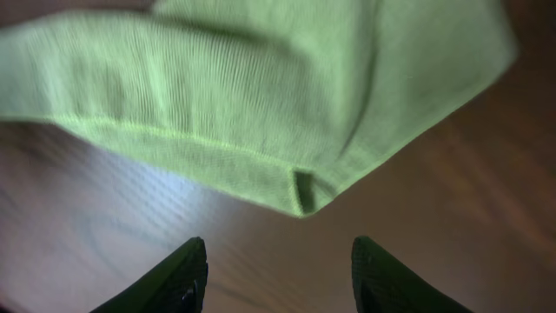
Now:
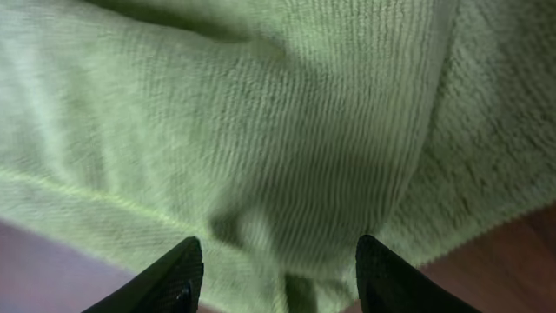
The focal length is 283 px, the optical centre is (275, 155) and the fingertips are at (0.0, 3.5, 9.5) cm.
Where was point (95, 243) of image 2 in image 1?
[182, 166]
